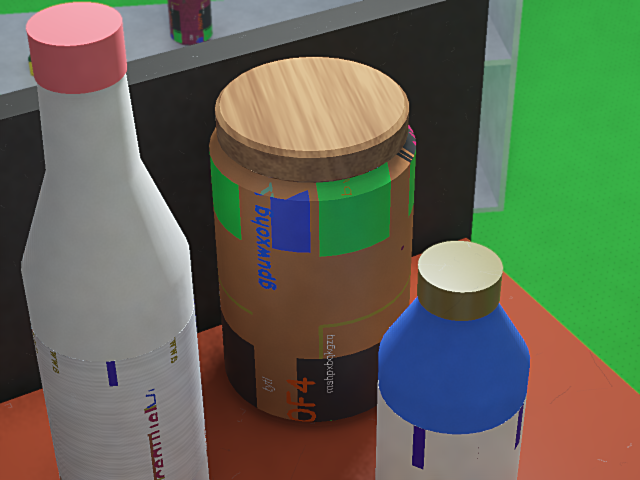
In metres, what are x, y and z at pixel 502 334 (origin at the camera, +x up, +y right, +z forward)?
(-0.034, 0.066, 0.465)

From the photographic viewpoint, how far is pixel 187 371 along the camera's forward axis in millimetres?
479

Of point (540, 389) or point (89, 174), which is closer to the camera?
point (89, 174)

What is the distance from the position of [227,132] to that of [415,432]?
0.142 meters

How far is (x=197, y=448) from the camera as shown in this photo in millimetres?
506

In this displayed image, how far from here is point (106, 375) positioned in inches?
17.98

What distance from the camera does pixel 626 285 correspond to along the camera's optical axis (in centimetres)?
178.2

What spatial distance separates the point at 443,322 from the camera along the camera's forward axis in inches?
18.05

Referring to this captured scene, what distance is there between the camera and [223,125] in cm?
52.1

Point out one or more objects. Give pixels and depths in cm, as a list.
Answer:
- bottle (452, 375): 46.0 cm

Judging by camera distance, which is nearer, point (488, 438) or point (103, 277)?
point (103, 277)

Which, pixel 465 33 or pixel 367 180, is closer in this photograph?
pixel 367 180

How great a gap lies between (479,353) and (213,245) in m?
0.207

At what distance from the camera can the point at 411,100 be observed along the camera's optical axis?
646 mm

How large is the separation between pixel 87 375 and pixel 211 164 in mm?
120

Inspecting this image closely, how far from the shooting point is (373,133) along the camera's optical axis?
51.3 cm

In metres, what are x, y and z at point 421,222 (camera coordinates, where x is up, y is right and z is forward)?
(0.009, 0.055, 0.696)

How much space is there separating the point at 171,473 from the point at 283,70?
0.583 ft
